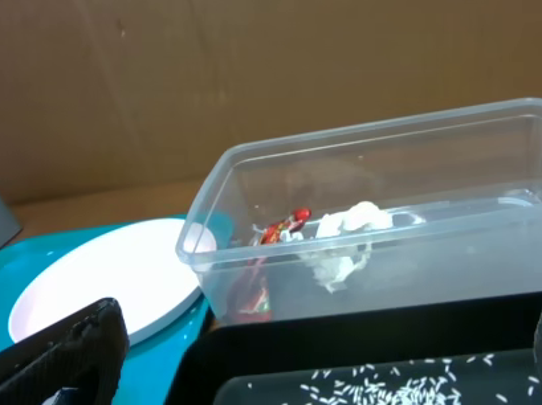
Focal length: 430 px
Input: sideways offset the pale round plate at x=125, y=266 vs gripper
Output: Left by 21.6 cm
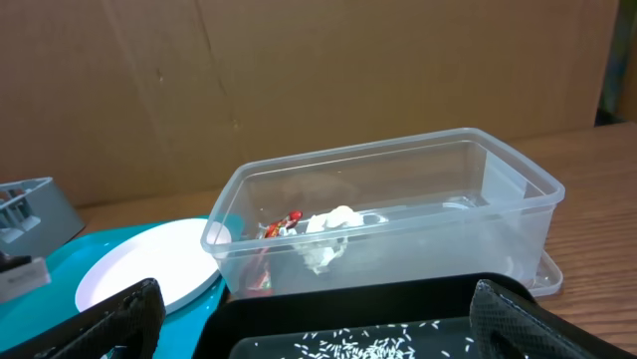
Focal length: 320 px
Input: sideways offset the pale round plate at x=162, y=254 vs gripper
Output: Left by 21.6 cm
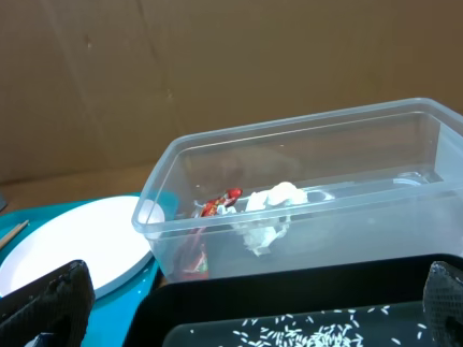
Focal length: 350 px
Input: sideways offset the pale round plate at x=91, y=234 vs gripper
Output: Left by 21.6 cm
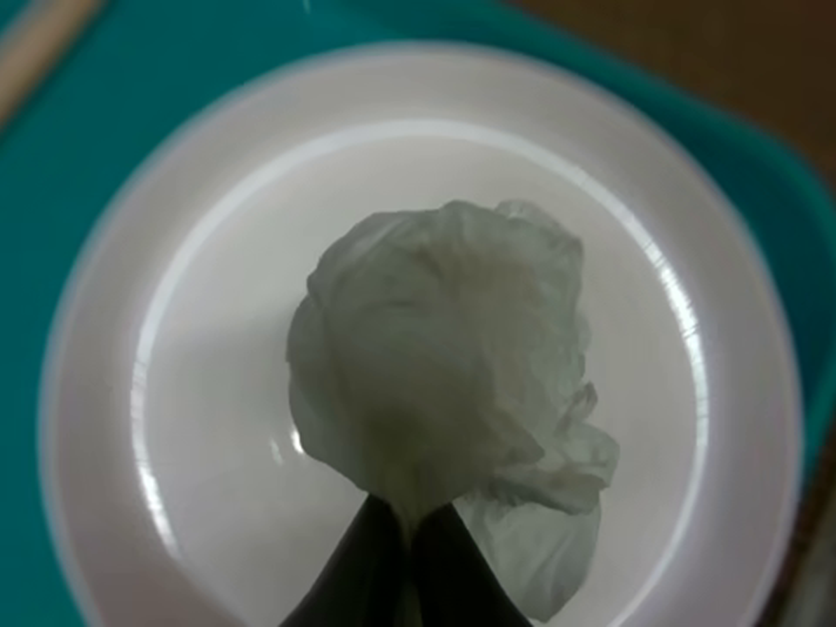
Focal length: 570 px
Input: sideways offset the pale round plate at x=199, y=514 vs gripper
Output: Left by 5.0 cm
